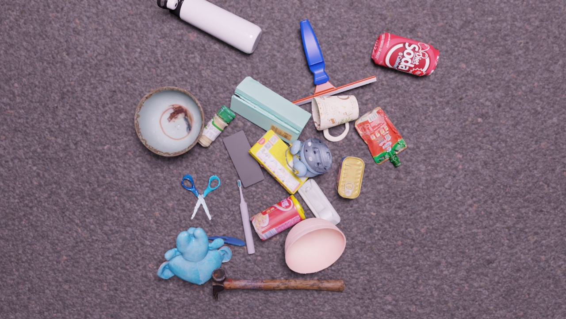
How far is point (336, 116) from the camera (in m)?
0.94
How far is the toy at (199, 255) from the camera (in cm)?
97.0
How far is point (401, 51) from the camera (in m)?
0.93
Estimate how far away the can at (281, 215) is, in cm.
99.5
